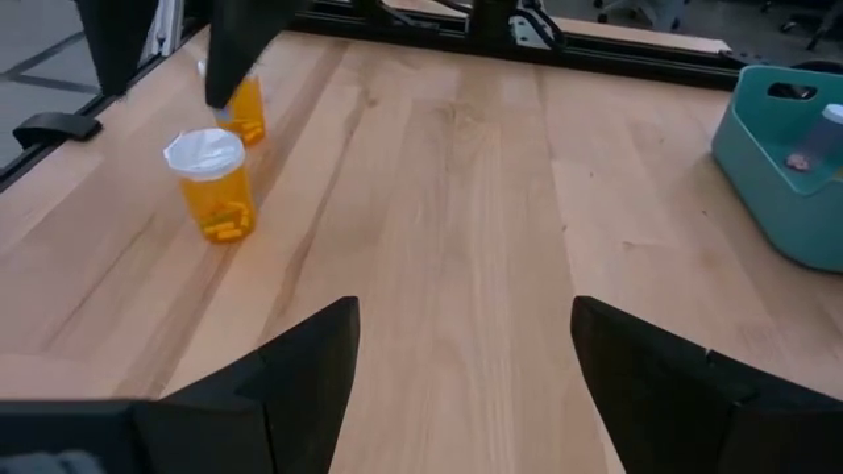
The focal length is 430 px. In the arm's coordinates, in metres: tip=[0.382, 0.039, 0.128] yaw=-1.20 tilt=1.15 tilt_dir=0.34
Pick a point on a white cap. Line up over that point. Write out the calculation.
White cap: pixel (206, 153)
Going straight down, the gripper lands: below the image
Gap right in the image ≈ -0.140 m
Gap up in the image ≈ 0.155 m
Image right, in the arm's axes = (cos(yaw), sin(yaw)) = (cos(-1.20), sin(-1.20)) = (0.362, -0.932)
Image up, in the arm's axes = (-sin(yaw), cos(yaw)) = (0.932, 0.362)
Move = gap right × image right + gap up × image up = -0.140 × (0.362, -0.932) + 0.155 × (0.932, 0.362) = (0.094, 0.187) m
Goal = tip + move = (0.382, 0.039) + (0.094, 0.187) = (0.476, 0.226) m
Distance to move = √(0.094² + 0.187²) = 0.209 m
Lined up before moving (within 0.02 m)? 0.209 ≥ 0.02, so no
